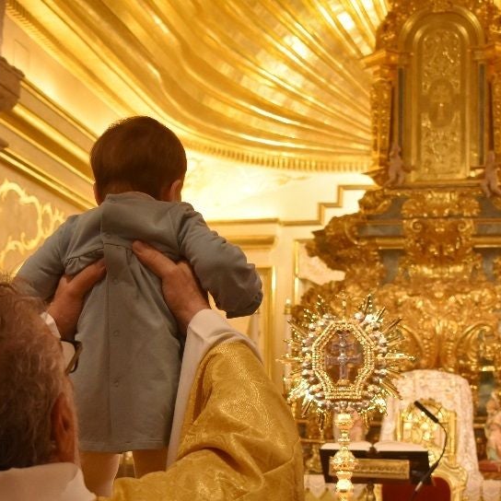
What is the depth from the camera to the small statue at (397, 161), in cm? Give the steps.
Edge pixels: (397, 142), (394, 186)
Actual size across the view ≈ 38.0 cm
Size in pixels = sqrt((397 - 394)^2 + (186 - 142)^2) = 44 px
Focal length ≈ 1160 px
Depth = focal length * actual size / size in pixels = 1160 * 38.0 / 44 = 1001.8 cm
